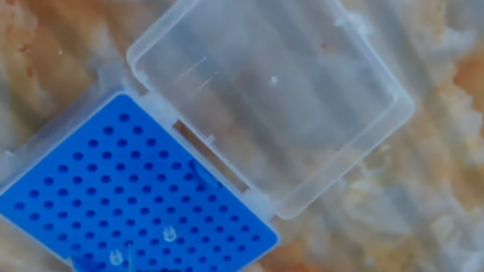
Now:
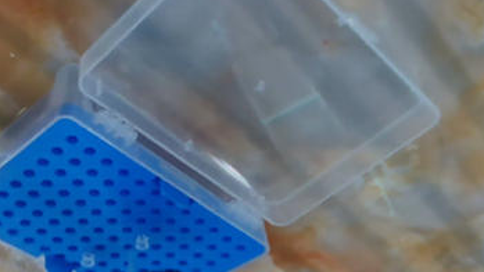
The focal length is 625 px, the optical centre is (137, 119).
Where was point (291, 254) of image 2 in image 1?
[282, 268]
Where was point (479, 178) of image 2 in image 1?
[437, 179]
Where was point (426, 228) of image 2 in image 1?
[396, 233]
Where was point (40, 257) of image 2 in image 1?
[69, 258]
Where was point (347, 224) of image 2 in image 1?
[331, 231]
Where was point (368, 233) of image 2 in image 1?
[348, 241]
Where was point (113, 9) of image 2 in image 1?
[155, 8]
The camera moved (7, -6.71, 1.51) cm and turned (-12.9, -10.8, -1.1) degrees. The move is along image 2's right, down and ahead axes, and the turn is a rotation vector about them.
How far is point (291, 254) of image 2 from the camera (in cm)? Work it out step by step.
Same point in image 1: (282, 268)
Lens distortion: small
Without the rotation = (282, 268) rotated by (12.9, 10.8, 1.1) degrees = (406, 133)
Disparity in y = 133 − 254 = -121 px
Pixels from centre = 133 − 119 = 14 px
Depth = (focal length × move down − pixels from centre × move ahead) ÷ disparity = (625 × (-6.71) − 14 × 1.51) ÷ (-121) = (-4193.75 − 21.14) ÷ (-121) = -4214.89 ÷ (-121) = 34.8 cm
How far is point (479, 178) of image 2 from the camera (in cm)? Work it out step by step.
Same point in image 1: (437, 179)
Lens distortion: small
Without the rotation = (437, 179) rotated by (12.9, 10.8, 1.1) degrees = (600, 44)
Disparity in y = 44 − 178 = -134 px
Pixels from centre = 44 − 119 = -75 px
Depth = (focal length × move down − pixels from centre × move ahead) ÷ disparity = (625 × (-6.71) − (-75) × 1.51) ÷ (-134) = (-4193.75 − (-113.25)) ÷ (-134) = -4080.5 ÷ (-134) = 30.5 cm
